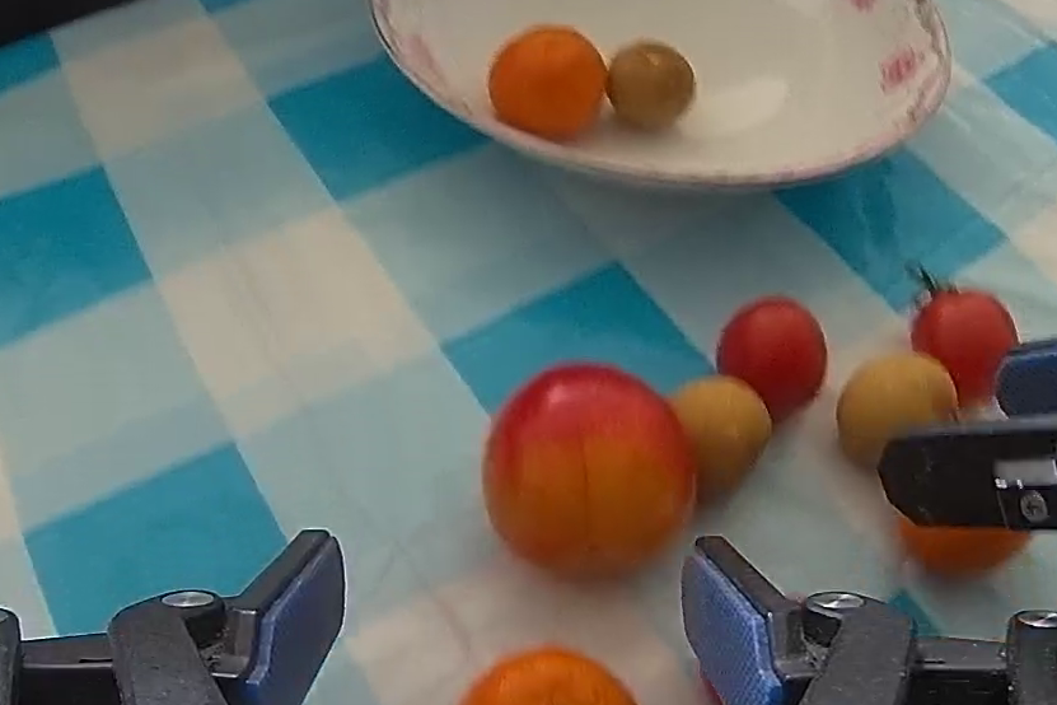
Operator: Before I pick it up, is the red tomato located at (772, 346) wider than 6 cm?
Robot: Nope.
Operator: Depth of the red tomato located at (772, 346) from the viewer?
Robot: About 21.5 cm.
Operator: What distance separates the red tomato located at (772, 346) from the yellow fruit located at (899, 392)?
Robot: About 3.2 cm.
